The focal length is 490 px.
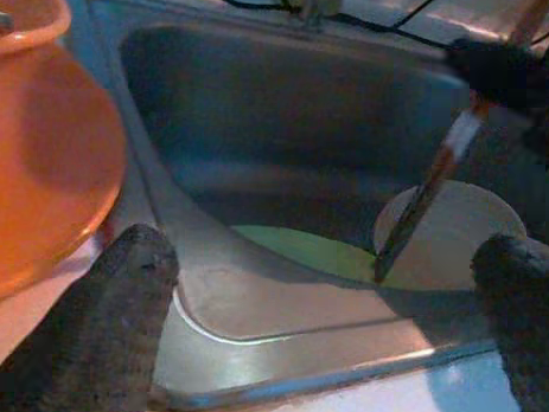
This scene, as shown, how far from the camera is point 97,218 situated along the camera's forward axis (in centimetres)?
17.4

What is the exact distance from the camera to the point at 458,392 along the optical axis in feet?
0.583

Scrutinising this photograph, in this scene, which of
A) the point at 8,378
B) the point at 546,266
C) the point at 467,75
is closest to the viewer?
the point at 8,378

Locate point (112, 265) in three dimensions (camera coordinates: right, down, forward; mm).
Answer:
(-28, 10, 81)

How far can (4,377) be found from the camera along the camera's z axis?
60mm

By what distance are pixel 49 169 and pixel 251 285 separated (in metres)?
0.092

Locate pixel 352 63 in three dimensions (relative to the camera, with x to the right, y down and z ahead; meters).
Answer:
(0.085, -0.156, 0.531)

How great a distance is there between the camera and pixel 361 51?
0.531 metres

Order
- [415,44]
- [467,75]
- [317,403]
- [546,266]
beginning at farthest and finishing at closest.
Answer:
1. [415,44]
2. [467,75]
3. [317,403]
4. [546,266]

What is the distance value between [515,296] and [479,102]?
0.548 feet

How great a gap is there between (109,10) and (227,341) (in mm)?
335

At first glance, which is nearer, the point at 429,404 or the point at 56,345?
the point at 56,345

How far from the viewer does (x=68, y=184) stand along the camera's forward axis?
187 mm

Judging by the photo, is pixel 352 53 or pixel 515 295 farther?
pixel 352 53

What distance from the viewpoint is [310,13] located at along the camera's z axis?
0.523 m

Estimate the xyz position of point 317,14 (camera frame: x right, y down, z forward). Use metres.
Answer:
(0.045, -0.204, 0.520)

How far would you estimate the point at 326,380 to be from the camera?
16.3 centimetres

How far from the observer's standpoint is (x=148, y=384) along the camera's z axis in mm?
82

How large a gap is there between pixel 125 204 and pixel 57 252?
0.049 m

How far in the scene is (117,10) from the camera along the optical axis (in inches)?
15.87

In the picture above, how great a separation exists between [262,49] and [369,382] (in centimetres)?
38.6

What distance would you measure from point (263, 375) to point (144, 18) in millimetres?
348

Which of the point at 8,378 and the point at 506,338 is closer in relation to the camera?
the point at 8,378
